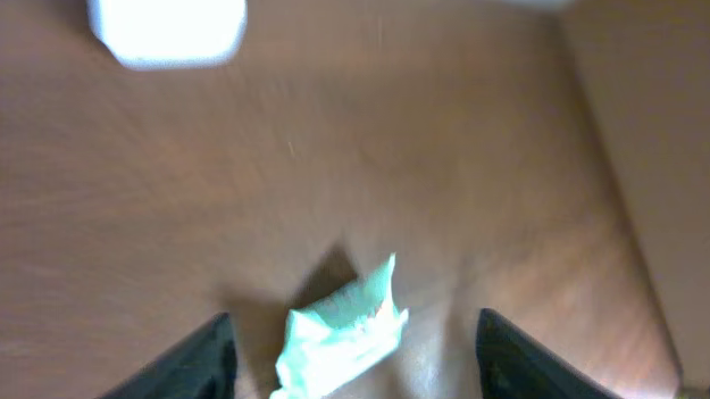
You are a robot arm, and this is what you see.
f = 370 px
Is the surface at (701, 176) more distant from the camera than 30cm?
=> Yes.
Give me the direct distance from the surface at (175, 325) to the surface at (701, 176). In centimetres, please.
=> 82.2
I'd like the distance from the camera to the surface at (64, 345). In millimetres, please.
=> 199
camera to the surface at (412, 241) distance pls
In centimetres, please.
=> 35.8
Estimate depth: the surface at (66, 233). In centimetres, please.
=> 21.0
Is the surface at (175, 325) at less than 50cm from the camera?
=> Yes.
